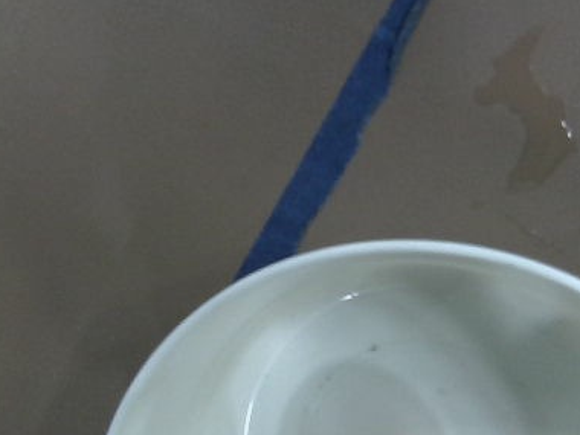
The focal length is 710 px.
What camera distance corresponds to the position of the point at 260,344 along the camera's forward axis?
0.166 metres

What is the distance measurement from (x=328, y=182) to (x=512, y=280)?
0.153 ft

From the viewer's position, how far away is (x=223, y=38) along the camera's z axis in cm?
16.7

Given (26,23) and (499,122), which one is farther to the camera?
(26,23)

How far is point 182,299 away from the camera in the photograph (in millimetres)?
177

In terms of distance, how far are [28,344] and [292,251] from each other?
7.5cm

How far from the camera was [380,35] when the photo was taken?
0.159 meters

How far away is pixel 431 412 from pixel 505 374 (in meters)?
0.020

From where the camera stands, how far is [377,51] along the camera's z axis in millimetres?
159

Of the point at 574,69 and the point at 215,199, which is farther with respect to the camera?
the point at 215,199

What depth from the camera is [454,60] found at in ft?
0.512

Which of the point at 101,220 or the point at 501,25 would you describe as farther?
the point at 101,220

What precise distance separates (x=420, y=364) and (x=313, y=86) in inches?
2.71

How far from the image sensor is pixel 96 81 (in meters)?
0.175

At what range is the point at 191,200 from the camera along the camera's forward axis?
17.3 centimetres

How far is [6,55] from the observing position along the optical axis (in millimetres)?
179

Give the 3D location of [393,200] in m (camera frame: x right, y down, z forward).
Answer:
(0.024, -0.004, 0.162)

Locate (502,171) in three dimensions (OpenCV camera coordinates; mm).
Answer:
(47, -10, 156)

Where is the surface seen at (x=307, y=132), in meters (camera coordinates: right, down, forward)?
(0.004, -0.020, 0.165)

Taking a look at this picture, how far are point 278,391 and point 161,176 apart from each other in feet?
0.194
